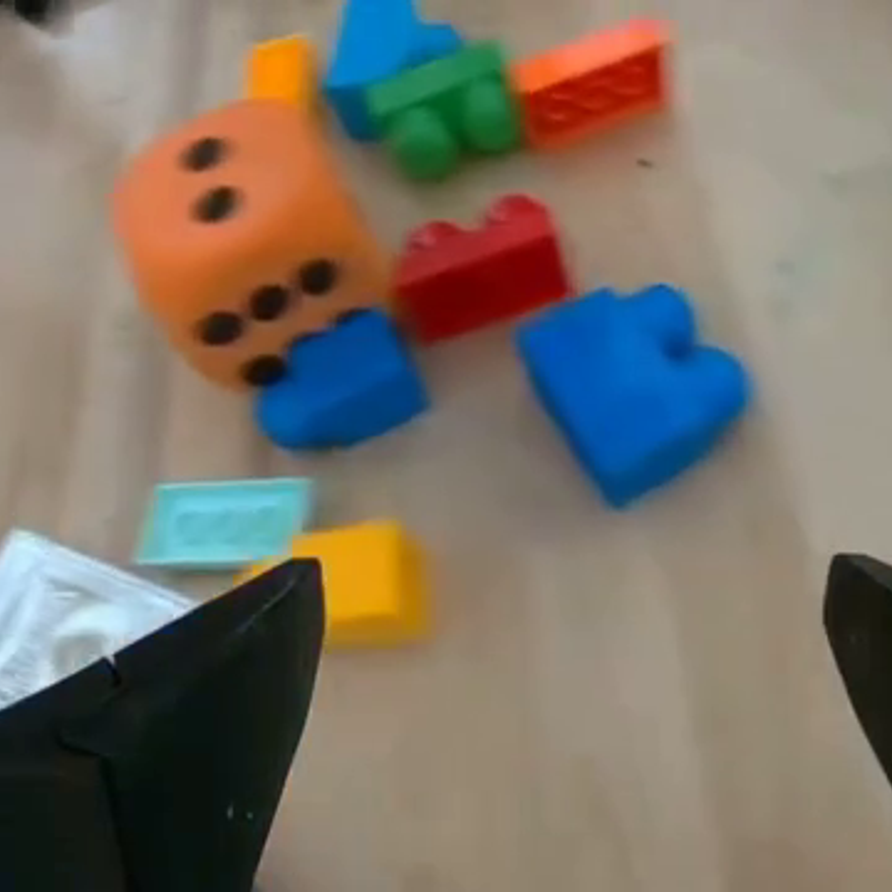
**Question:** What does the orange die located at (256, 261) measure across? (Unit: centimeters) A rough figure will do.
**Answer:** 8 centimeters or so.

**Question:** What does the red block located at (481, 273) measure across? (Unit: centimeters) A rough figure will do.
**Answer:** 4 centimeters or so.

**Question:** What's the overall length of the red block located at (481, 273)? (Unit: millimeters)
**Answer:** My estimate is 61 millimeters.

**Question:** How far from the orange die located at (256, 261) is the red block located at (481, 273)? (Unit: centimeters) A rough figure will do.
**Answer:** It comes to 8 centimeters.

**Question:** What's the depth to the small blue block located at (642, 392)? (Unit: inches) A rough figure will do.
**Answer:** About 10 inches from the camera.

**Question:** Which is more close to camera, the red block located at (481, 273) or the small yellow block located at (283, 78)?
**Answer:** The red block is closer to the camera.

